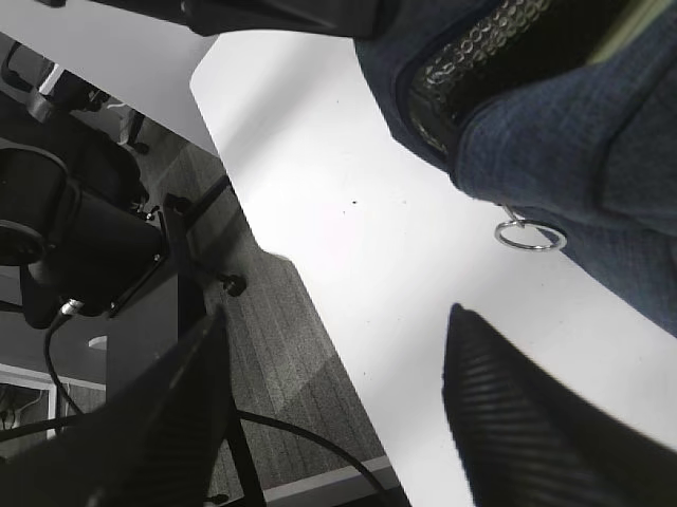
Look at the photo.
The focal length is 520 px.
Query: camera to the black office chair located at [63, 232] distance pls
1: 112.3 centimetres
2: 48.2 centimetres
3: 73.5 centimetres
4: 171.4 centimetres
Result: 2
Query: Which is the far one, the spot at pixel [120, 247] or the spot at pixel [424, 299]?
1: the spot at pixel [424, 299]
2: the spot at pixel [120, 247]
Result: 2
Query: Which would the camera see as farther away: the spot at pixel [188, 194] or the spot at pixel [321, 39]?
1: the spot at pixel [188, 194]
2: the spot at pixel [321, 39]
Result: 1
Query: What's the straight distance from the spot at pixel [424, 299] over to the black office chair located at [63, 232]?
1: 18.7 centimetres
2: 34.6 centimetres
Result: 2
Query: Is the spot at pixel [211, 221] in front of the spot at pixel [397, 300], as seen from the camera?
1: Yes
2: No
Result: 2
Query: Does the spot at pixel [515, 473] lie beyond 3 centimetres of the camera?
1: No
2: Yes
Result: 2
